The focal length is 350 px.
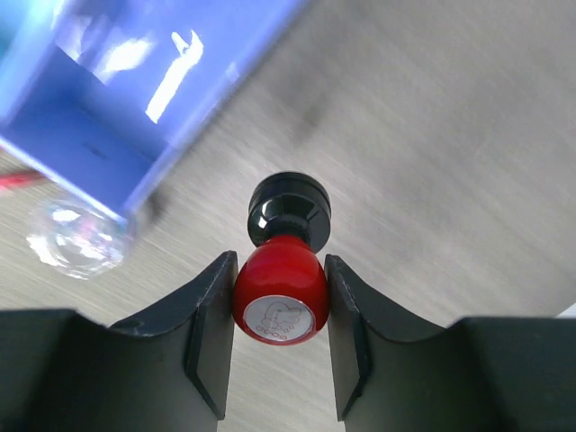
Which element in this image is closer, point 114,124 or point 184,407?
point 184,407

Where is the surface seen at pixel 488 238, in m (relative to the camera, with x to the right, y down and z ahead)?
(0.163, 0.019, 0.286)

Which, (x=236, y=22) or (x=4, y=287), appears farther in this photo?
(x=4, y=287)

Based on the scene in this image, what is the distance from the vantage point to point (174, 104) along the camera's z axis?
23.6 cm

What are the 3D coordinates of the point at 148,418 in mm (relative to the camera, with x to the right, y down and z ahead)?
(-24, 35, 60)

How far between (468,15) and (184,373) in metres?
0.255

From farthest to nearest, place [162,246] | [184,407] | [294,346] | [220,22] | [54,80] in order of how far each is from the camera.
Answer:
[294,346], [162,246], [220,22], [54,80], [184,407]

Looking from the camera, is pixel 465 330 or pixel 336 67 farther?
pixel 336 67

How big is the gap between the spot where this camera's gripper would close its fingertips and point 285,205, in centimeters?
2.5

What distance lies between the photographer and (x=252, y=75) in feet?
0.760

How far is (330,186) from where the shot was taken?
265mm

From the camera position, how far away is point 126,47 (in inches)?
8.69

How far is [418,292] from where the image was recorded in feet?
1.007

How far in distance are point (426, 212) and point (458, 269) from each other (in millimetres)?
65

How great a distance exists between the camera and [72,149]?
0.201 metres

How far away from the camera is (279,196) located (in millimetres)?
160

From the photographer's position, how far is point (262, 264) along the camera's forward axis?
0.122 m

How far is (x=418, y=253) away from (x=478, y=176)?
7.5 cm

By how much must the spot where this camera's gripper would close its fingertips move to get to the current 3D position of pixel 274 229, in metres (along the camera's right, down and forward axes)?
(-0.004, -0.012, 0.006)

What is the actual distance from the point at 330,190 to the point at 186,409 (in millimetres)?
208

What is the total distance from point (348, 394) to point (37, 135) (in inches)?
7.93

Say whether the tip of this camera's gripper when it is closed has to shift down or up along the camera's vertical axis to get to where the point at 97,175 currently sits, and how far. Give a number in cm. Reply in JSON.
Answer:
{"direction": "up", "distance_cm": 4.1}

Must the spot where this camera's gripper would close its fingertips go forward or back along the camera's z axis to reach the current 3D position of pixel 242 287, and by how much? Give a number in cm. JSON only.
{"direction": "back", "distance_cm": 2.9}

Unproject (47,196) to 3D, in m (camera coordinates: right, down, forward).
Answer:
(-0.183, -0.014, 0.264)

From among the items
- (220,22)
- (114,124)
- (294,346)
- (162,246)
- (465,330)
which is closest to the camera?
(465,330)

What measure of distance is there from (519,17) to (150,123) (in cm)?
24.9

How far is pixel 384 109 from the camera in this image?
242mm
